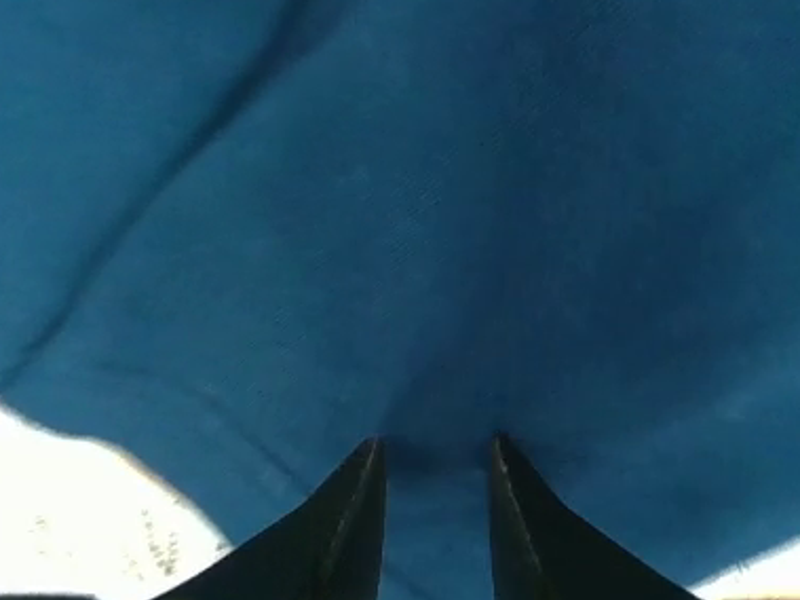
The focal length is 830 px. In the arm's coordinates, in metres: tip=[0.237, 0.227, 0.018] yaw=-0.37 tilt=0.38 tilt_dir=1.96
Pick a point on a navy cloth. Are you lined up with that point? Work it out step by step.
Navy cloth: at (674, 159)
Spot straight below the gripper: (445, 431)
Offset right in the picture ~ 0.033 m
Offset up in the picture ~ 0.056 m
Picture right, in the arm's axes = (cos(yaw), sin(yaw)) = (cos(-0.37), sin(-0.37)) = (0.932, -0.362)
Picture up, in the arm's axes = (-sin(yaw), cos(yaw)) = (0.362, 0.932)
Move = offset right * picture right + offset up * picture up = 0.033 * (0.932, -0.362) + 0.056 * (0.362, 0.932) = (0.051, 0.040) m
Goal = tip + move = (0.237, 0.227) + (0.051, 0.040) = (0.288, 0.267) m
Distance to move = sqrt(0.051**2 + 0.040**2) = 0.065 m
Lined up (within 0.02 m)? 0.065 >= 0.02, so no
